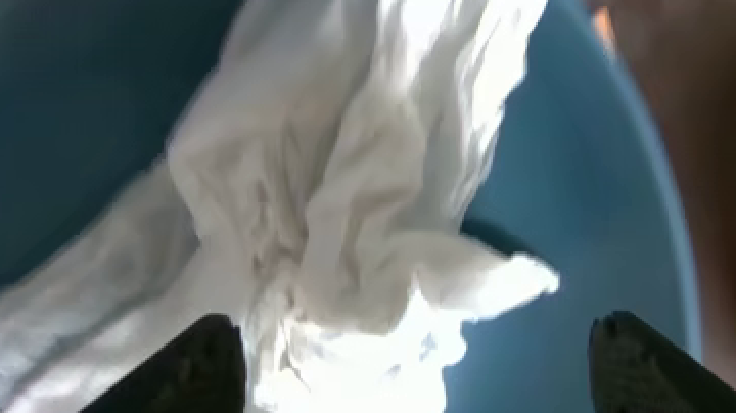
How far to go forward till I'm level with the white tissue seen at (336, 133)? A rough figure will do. ~0.04 metres.
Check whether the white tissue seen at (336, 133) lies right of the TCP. No.
